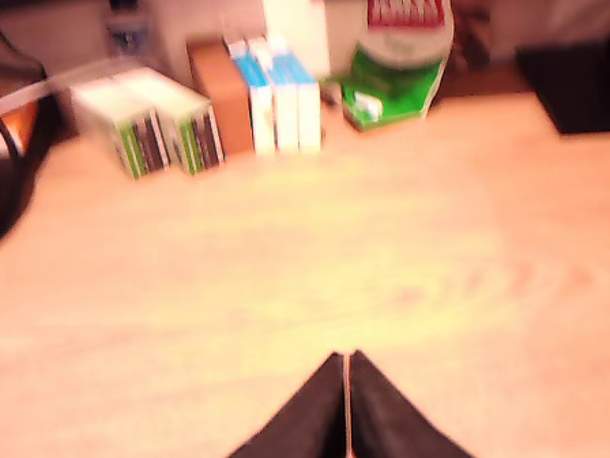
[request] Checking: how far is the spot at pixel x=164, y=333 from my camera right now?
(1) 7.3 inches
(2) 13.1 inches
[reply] 2
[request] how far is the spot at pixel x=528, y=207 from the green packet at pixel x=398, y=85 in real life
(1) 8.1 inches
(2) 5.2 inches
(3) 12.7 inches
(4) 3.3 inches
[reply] 1
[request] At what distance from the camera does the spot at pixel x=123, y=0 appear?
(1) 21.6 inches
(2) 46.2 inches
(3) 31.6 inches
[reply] 1
